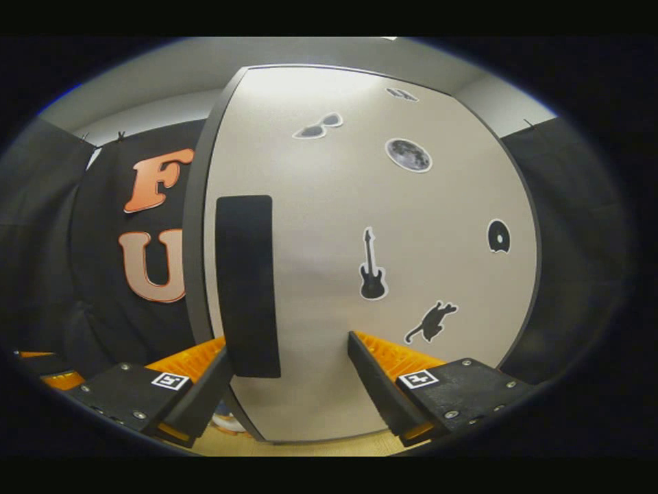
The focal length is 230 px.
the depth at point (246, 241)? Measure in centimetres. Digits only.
11.6

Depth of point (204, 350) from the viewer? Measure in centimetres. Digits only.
10.0

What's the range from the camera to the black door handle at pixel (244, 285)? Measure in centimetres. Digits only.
11.3

